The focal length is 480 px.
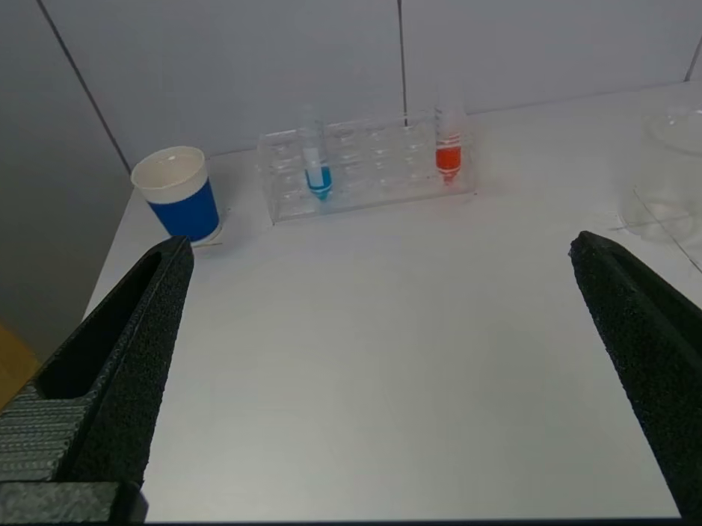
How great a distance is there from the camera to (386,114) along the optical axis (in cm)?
66.7

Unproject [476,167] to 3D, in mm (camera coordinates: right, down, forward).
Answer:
(149, -113, 572)

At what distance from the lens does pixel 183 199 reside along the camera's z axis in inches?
19.45

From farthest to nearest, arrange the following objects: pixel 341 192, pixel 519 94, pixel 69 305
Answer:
pixel 69 305 → pixel 519 94 → pixel 341 192

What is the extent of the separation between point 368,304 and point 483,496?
188 millimetres

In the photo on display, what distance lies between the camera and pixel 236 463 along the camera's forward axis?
363 millimetres

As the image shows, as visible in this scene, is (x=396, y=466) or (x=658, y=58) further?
(x=658, y=58)

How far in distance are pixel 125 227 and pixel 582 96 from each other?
2.034ft

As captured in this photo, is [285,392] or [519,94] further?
[519,94]

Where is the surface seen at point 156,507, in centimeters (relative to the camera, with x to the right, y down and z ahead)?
(-14.2, 17.8, 34.9)

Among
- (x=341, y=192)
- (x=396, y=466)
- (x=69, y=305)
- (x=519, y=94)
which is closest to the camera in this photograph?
(x=396, y=466)

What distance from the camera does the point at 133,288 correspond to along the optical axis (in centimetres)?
9.7

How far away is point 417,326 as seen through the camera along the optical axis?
1.394 ft

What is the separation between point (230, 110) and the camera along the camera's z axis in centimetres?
66.3

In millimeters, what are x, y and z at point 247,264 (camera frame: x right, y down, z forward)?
(-110, 2, 511)

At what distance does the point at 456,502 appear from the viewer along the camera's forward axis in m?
0.32

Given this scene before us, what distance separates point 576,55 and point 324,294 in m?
0.48

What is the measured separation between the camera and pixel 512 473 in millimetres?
331

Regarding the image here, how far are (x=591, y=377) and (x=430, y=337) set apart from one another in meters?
0.13

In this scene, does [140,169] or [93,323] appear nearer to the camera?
[93,323]

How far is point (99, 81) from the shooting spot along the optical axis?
0.62 m

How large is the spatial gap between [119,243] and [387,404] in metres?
0.38

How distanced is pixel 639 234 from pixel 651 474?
0.23 meters
